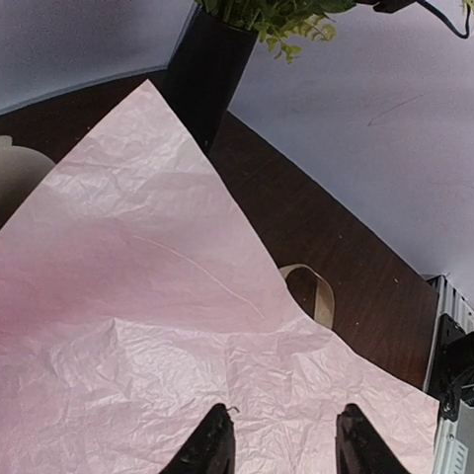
If you stuck a marker halfway between the black vase at (212, 51) and the beige ribbon at (325, 298), which side of the marker would the beige ribbon at (325, 298) be on, right or left? Answer: Right.
To guide a person at the camera from the beige ribbon at (325, 298) to the black vase at (212, 51), do I say go left or right? Answer: Left.
